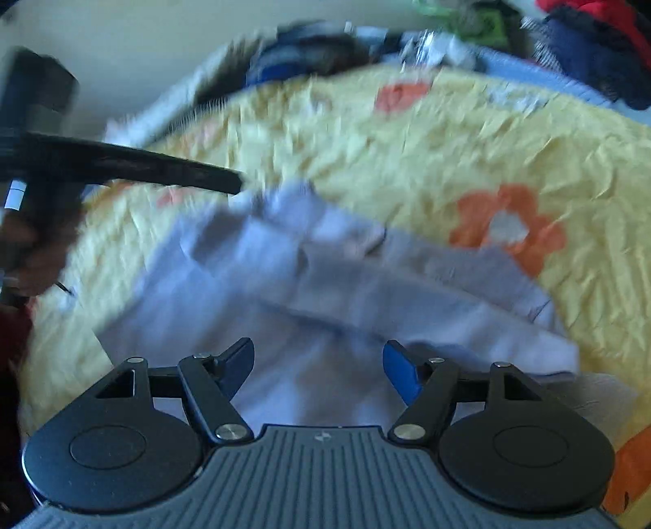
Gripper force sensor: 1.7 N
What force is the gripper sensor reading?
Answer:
1.7 N
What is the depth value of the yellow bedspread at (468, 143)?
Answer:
approximately 288 mm
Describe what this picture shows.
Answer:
A gripper is held over a light bluish-purple cloth on a yellow floral bedspread, with a hand holding another black device at the left and a pile of clothes at the back.
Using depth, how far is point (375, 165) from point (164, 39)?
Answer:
approximately 2023 mm
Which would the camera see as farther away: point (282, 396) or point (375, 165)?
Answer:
point (375, 165)
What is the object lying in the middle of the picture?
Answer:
It is a light bluish-purple piece of cloth, possibly a folded garment.
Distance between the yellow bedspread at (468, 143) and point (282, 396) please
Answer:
approximately 311 mm
